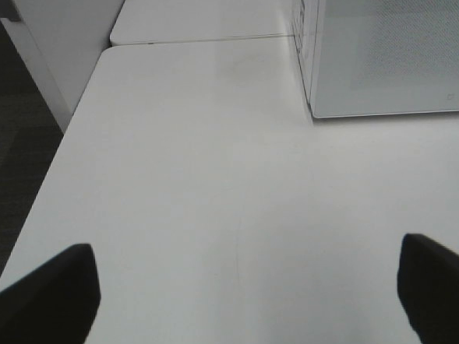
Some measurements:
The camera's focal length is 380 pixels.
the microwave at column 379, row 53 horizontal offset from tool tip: right 17.1 centimetres
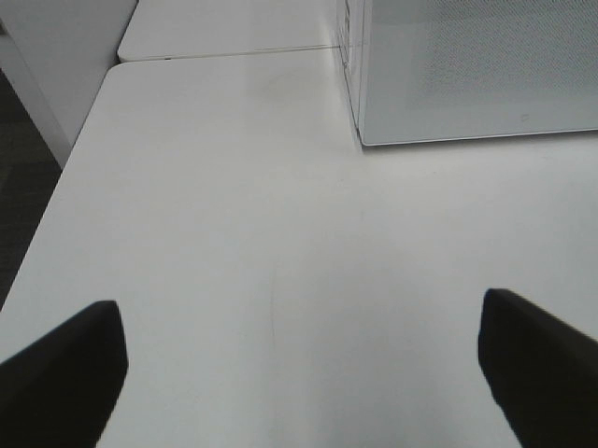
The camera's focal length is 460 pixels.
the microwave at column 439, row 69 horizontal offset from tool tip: right 15.2 centimetres
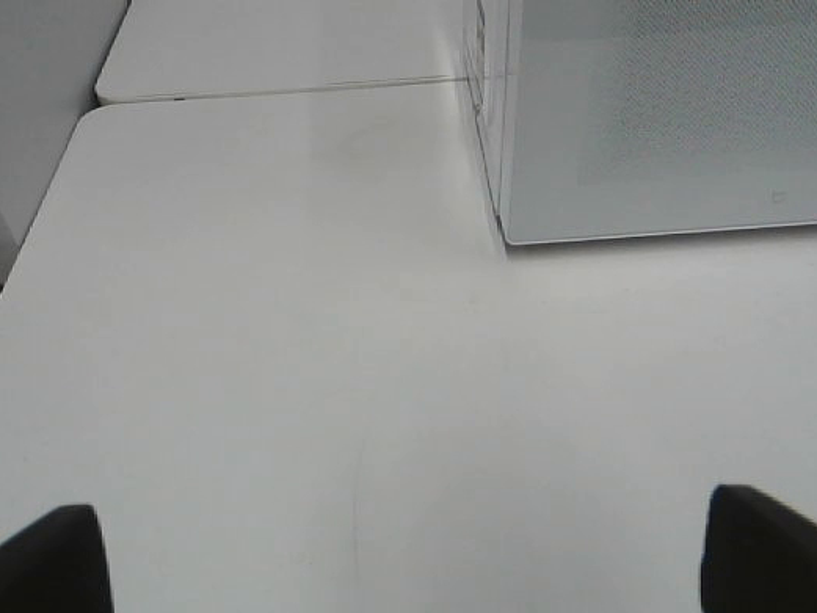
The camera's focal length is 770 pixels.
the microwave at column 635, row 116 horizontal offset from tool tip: right 14.1 centimetres
